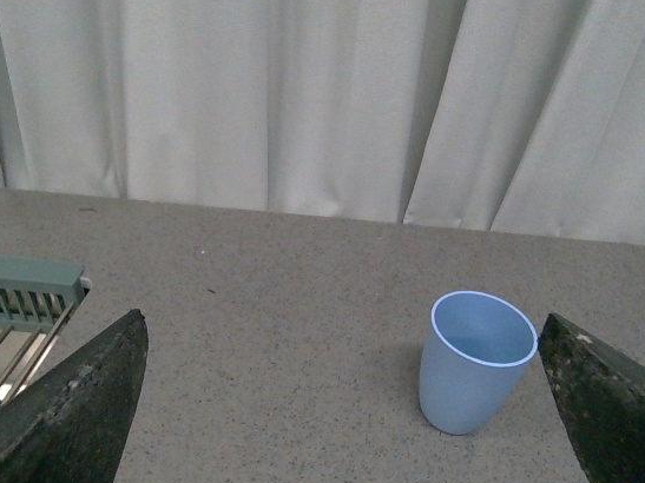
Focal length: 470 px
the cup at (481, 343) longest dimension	12 centimetres.
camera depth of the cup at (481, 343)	40 centimetres.
